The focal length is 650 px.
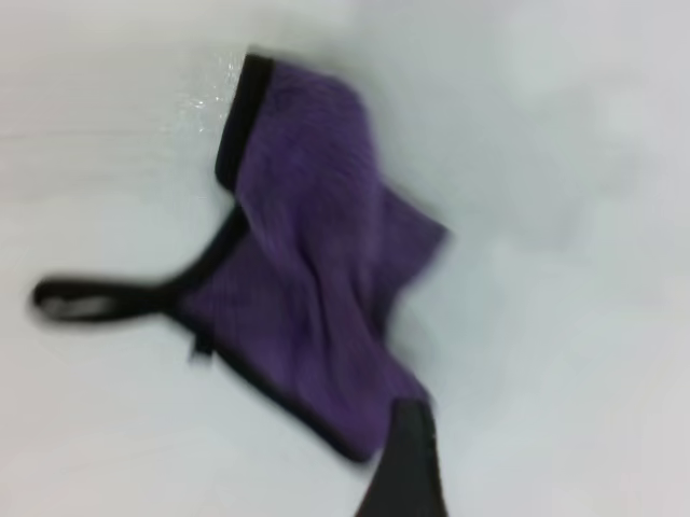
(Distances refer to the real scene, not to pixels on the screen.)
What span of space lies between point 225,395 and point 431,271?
0.103m

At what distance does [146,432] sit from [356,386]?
96 mm

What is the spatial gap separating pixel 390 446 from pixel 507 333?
195 mm

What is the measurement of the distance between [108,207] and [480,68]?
144 millimetres

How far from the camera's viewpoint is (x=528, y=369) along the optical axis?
29.7 centimetres

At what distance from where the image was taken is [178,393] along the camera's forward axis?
0.917 ft

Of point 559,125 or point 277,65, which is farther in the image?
point 559,125

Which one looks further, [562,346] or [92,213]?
[562,346]

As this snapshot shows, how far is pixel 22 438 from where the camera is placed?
0.916ft

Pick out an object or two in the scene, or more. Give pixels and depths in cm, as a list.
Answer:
- rag [313,259]: 24.2 cm

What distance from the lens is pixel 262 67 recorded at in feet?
0.724

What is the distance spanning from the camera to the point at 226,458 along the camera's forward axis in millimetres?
296

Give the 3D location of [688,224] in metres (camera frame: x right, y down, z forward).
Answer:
(0.145, -0.016, 0.276)

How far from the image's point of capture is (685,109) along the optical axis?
0.253 metres

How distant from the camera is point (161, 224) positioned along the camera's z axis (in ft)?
0.811

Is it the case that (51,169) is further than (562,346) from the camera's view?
No

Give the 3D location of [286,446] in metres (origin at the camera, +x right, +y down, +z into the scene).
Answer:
(-0.024, 0.083, 0.298)

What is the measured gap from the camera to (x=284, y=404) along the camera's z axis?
27.0 centimetres
